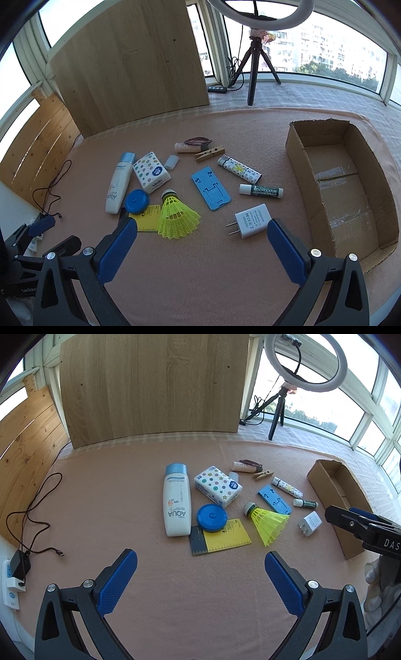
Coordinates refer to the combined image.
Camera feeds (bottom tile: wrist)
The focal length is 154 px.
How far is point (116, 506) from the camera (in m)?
0.26
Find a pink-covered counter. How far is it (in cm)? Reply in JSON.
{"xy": [125, 489], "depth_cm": 28.5}
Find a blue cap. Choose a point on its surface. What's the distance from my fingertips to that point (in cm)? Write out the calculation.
Where the fingertips would meet: at (201, 545), depth ≈ 13.1 cm
Blue cap: at (212, 518), depth ≈ 25.0 cm
Forward = object depth - fingertip depth = 25.0 - 13.1 = 11.9 cm
Right of the fingertips ≈ 1.8 cm
Down from the fingertips ≈ -1.3 cm
Straight-line distance = √(forward² + right² + down²) = √(11.9² + 1.8² + (-1.3)²) = 12.1 cm
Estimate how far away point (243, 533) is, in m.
0.25
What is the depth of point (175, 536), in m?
0.23
